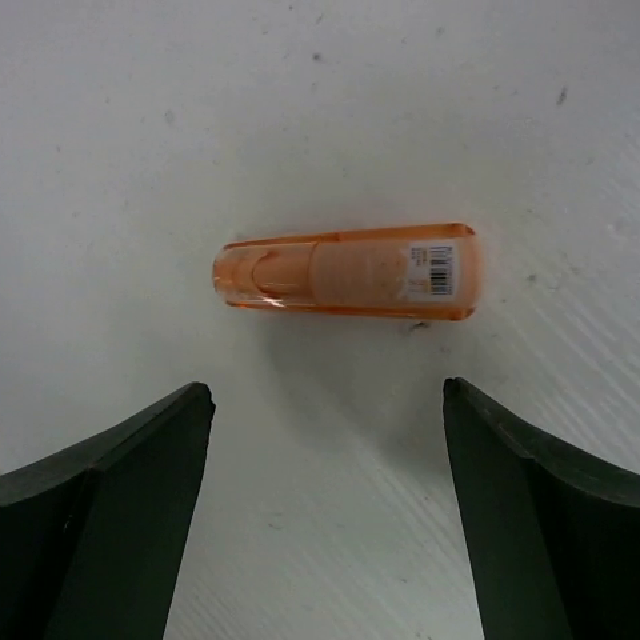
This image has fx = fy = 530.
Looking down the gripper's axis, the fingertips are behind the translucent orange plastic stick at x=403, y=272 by 2 cm.
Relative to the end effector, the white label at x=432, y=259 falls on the right.
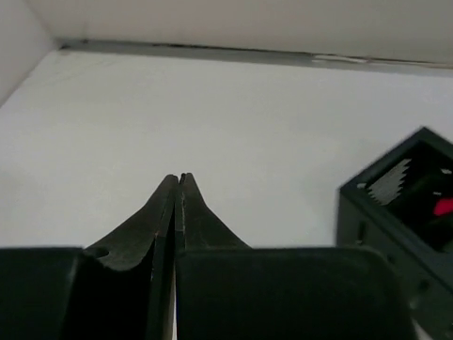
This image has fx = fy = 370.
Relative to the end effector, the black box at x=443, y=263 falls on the right.
